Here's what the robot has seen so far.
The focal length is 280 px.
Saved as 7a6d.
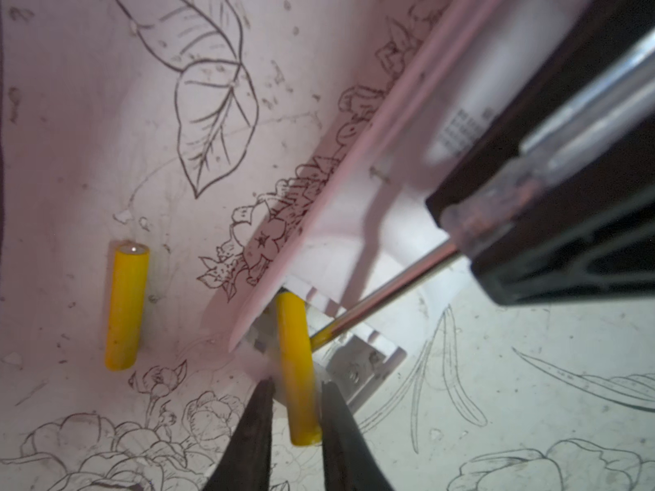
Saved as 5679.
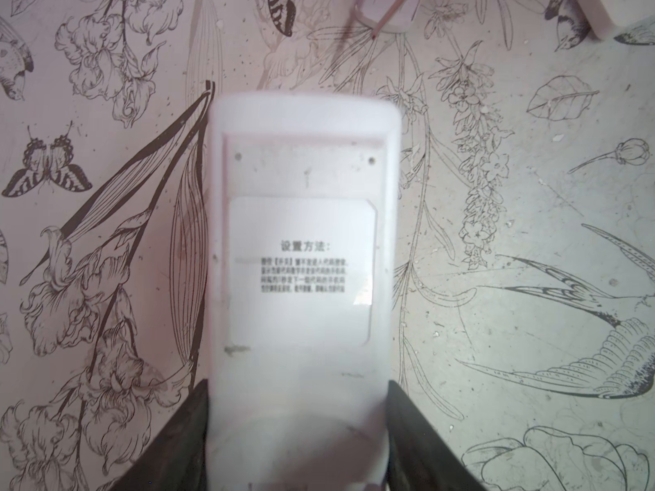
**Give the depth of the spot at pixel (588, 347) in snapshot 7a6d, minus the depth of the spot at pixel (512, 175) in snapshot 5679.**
-91 millimeters.

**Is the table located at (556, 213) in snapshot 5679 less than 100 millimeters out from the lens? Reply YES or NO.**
NO.

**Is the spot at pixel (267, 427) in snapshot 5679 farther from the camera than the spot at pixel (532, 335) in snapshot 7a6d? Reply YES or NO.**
NO.

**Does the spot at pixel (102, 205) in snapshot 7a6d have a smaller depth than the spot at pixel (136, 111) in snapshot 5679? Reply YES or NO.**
YES.

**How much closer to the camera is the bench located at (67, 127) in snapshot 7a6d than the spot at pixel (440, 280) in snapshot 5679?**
146 millimeters.

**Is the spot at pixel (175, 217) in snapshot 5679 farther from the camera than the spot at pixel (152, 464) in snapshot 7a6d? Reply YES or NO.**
YES.

